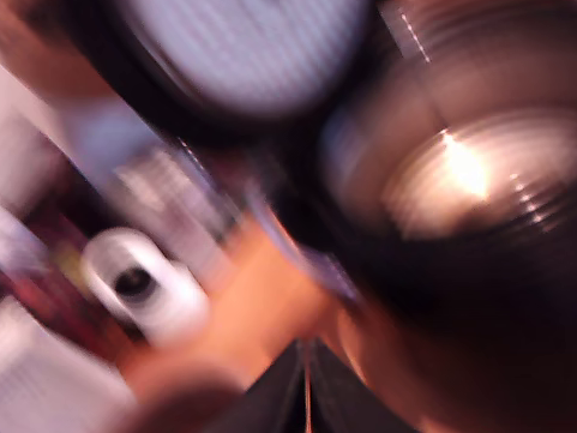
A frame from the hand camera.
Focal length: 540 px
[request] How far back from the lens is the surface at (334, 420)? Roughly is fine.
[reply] 0.09 m.
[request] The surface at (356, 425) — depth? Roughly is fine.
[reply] 0.09 m.
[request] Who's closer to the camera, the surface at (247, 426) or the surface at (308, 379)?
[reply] The surface at (247, 426).
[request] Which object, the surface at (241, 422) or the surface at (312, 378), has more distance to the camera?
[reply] The surface at (312, 378).
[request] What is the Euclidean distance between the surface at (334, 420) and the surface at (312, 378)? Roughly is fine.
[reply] 0.02 m.
